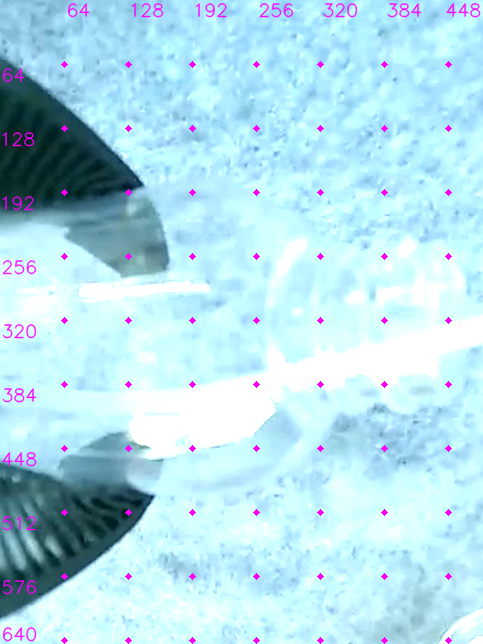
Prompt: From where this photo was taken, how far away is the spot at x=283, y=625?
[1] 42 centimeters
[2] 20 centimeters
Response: [2]

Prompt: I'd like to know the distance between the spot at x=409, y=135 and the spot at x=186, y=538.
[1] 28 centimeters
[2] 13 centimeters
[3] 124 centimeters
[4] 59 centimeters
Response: [2]

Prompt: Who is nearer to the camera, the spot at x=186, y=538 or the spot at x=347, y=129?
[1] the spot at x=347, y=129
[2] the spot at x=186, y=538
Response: [1]

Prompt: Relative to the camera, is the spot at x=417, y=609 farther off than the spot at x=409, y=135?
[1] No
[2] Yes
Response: [2]

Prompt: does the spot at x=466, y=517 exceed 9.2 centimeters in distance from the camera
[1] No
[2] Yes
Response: [2]

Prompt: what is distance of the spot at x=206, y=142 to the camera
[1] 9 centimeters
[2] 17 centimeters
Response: [2]

